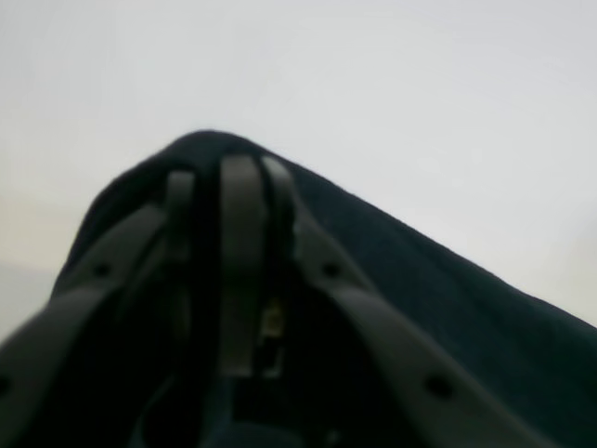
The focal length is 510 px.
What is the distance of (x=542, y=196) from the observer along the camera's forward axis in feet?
1.818

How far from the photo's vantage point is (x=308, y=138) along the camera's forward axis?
1.583ft

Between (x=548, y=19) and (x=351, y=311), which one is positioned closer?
(x=351, y=311)

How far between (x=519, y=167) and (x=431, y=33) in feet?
0.572

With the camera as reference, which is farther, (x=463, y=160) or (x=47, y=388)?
(x=463, y=160)

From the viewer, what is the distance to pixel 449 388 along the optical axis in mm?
68

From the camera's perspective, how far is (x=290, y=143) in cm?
48.4

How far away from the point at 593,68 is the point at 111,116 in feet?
1.398

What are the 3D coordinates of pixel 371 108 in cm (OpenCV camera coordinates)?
(6.4, -10.5, 47.0)

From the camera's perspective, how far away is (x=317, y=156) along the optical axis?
1.630 feet

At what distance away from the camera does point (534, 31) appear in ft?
1.466

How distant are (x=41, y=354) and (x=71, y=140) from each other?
0.444 metres

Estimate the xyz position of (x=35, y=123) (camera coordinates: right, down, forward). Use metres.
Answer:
(-0.245, -0.094, 0.440)

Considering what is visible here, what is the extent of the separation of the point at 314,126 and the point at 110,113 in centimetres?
18.8

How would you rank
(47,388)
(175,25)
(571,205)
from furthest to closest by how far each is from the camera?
(571,205) > (175,25) > (47,388)

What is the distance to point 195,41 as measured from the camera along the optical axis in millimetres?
411

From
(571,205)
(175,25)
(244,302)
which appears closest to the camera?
(244,302)

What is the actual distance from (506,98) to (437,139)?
0.216 ft

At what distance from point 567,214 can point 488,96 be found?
18.0cm

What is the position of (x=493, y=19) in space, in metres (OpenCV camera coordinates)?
(0.155, -0.166, 0.434)

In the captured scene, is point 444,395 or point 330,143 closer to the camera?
point 444,395

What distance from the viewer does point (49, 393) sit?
0.193 feet

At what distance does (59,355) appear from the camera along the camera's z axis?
0.209 feet
